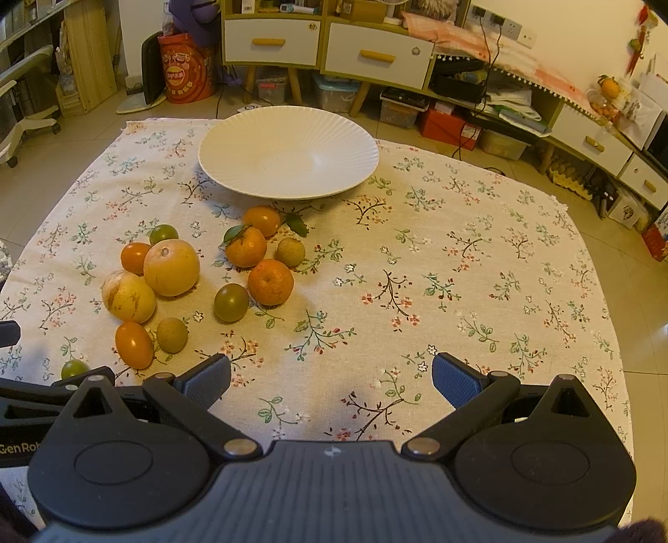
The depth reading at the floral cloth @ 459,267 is 30.2 centimetres.
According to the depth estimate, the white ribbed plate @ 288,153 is 37.4 centimetres from the camera.
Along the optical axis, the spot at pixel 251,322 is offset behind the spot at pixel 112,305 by 5.3 centimetres.
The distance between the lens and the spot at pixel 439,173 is 39.5 centimetres.
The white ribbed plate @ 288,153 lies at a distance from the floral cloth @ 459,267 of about 25.2 centimetres.
